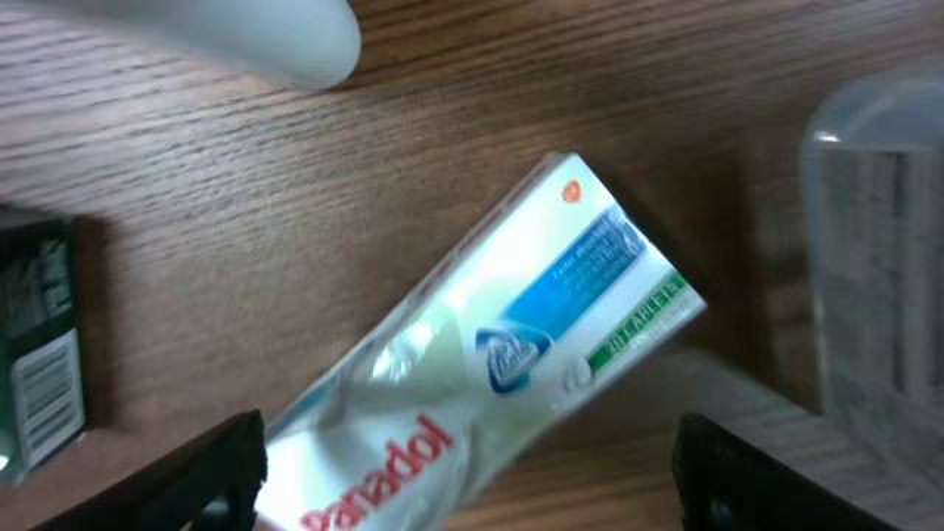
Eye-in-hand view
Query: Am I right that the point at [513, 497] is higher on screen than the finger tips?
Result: no
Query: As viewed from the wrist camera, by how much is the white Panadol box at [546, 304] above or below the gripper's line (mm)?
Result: 16 millimetres up
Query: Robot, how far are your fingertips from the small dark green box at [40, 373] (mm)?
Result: 111 millimetres
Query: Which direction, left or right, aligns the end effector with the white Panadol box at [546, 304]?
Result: right
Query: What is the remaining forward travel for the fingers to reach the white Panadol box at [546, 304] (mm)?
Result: 24 millimetres
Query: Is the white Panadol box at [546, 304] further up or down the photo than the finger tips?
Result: up
